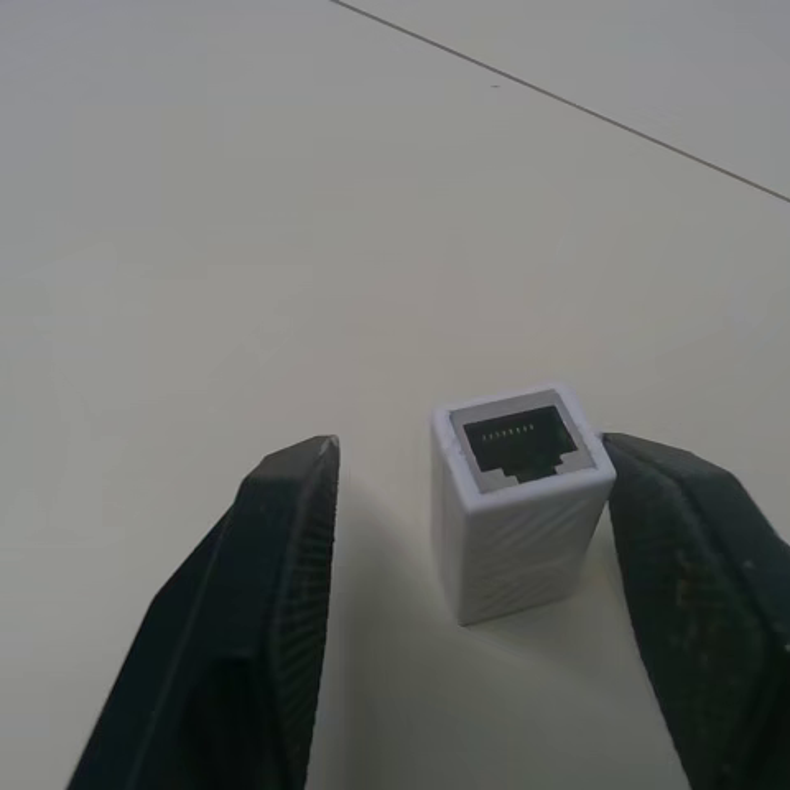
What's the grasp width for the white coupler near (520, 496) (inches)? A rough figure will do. ~1 in
